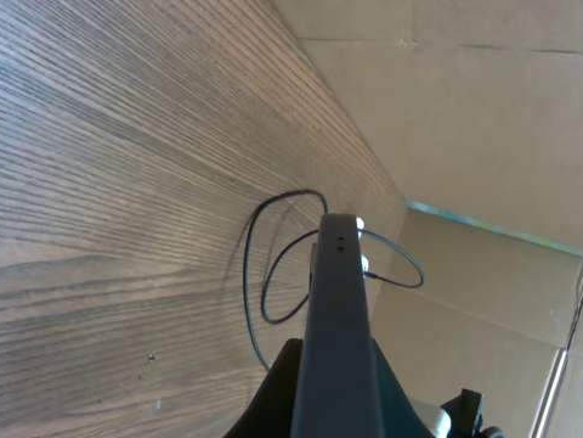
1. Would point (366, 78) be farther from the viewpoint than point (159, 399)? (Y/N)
Y
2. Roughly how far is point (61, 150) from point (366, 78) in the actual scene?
approximately 329 mm
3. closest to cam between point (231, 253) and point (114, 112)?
point (114, 112)
